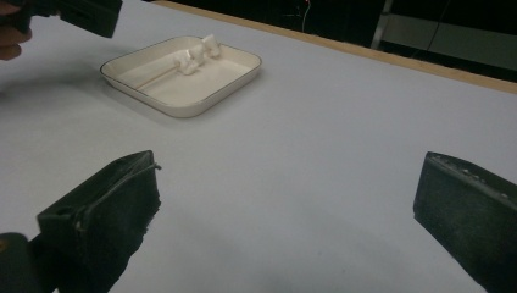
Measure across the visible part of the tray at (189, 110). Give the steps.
Real size: about 15.7 cm
Edges: (130, 95), (250, 53)
Apparent size = sqrt((250 - 130)^2 + (95 - 53)^2) = 127 px
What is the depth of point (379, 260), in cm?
16.2
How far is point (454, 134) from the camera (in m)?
0.260
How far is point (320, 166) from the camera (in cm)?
22.1
